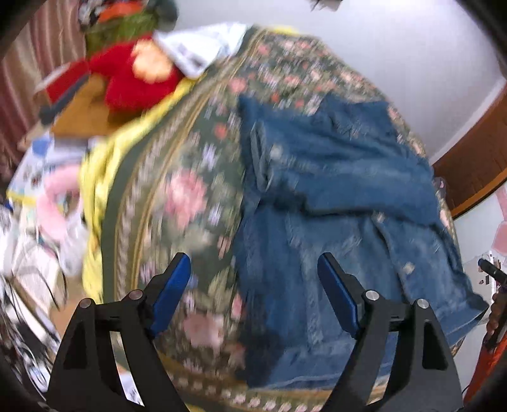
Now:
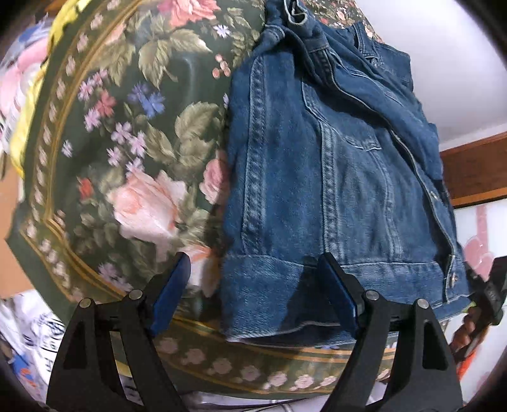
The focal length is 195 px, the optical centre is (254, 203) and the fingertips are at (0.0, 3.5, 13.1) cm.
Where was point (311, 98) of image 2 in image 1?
[294, 228]
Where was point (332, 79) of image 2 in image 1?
[307, 204]
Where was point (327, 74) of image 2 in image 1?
[302, 202]
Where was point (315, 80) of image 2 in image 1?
[295, 210]
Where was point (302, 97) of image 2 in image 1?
[285, 234]
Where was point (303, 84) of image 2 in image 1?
[287, 219]
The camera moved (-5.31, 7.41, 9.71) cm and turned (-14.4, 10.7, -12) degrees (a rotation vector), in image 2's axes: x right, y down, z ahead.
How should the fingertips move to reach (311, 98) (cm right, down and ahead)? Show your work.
Match in image 1: (294, 228)
Lens distortion: too large to triangulate
Estimated depth ≈ 15.3 cm
Right of the camera ≈ 5.2 cm
Down from the camera ≈ -9.5 cm
From the fingertips = (right, down, depth) - fingertips = (5.2, -9.5, 15.3) - (0.0, 3.5, 13.1) = (5.2, -13.0, 2.2) cm
Between the fingers? no
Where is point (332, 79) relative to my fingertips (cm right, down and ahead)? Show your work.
Match in image 1: (307, 204)
Lens distortion: too large to triangulate
Estimated depth ≈ 15.3 cm
Right of the camera ≈ 7.7 cm
Down from the camera ≈ -12.3 cm
From the fingertips = (right, down, depth) - fingertips = (7.7, -12.3, 15.3) - (0.0, 3.5, 13.1) = (7.7, -15.8, 2.2) cm
Between the fingers? no
